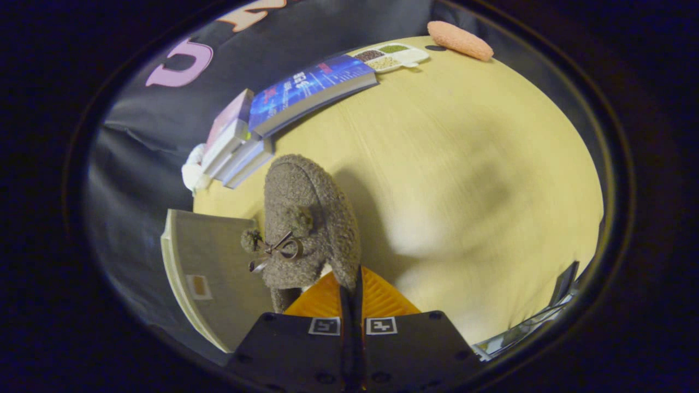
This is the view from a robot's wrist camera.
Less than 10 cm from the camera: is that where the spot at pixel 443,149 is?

No.

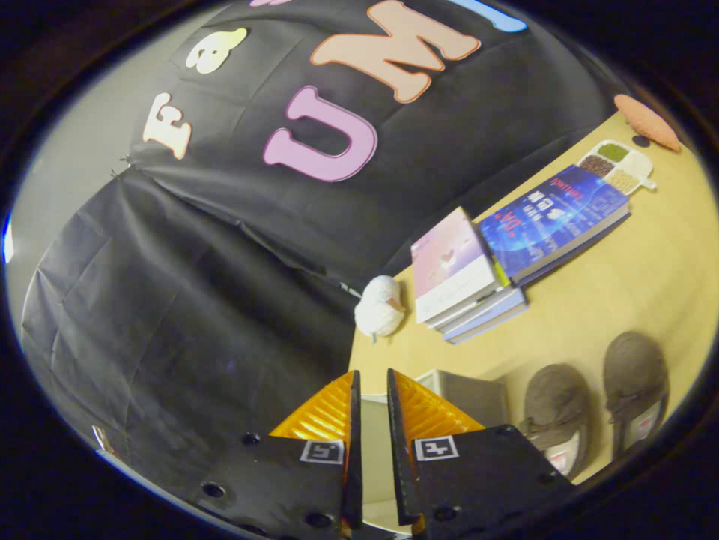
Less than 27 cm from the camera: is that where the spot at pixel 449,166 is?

No.

